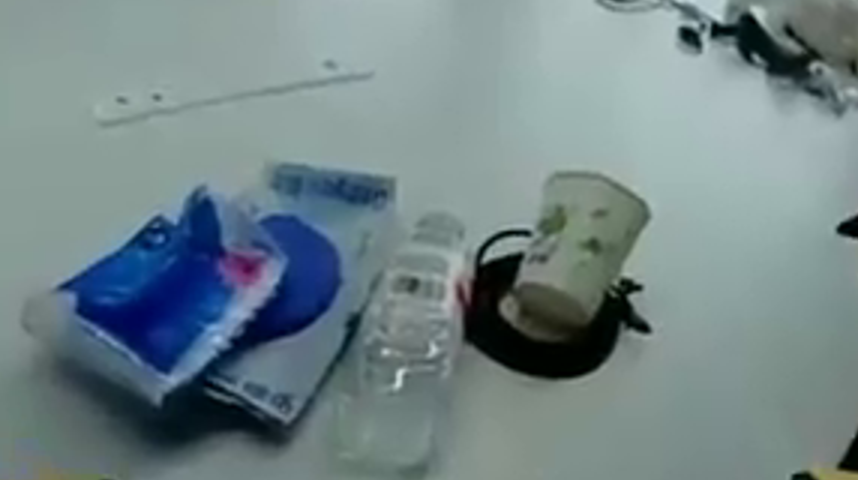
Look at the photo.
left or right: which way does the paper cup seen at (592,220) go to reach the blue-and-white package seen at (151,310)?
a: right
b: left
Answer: b
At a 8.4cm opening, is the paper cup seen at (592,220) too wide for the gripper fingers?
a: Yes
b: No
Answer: b
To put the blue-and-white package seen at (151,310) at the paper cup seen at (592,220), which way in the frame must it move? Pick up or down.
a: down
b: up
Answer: b
